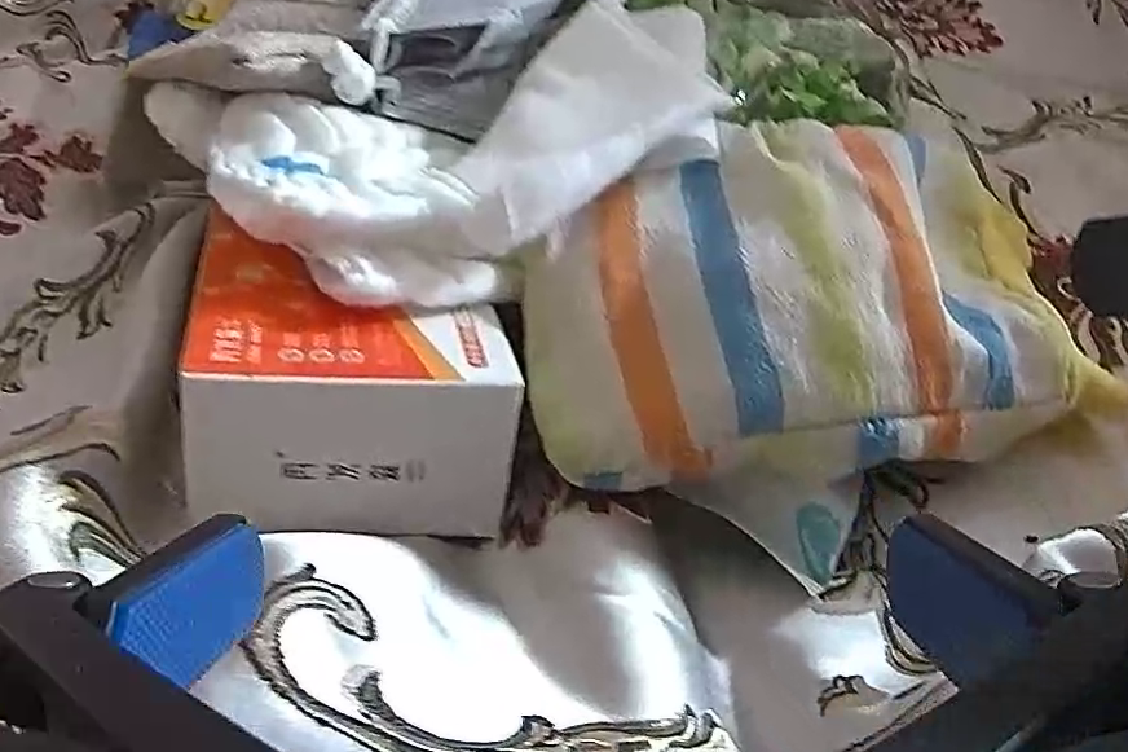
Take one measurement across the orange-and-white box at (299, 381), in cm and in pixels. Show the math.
True span ~ 7.6 cm
Edges: (180, 359), (517, 421)
Apparent span = sqrt((517 - 180)**2 + (421 - 359)**2) = 343 px
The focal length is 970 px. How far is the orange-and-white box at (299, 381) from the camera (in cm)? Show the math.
Distance from the camera = focal length * true span / apparent span = 970 * 7.6 / 343 = 21.5 cm
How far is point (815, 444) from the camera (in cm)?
21.3
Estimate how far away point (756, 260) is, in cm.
22.9
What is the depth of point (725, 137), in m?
0.27
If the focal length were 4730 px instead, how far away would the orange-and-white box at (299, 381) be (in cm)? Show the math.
Distance from the camera = focal length * true span / apparent span = 4730 * 7.6 / 343 = 104.8 cm
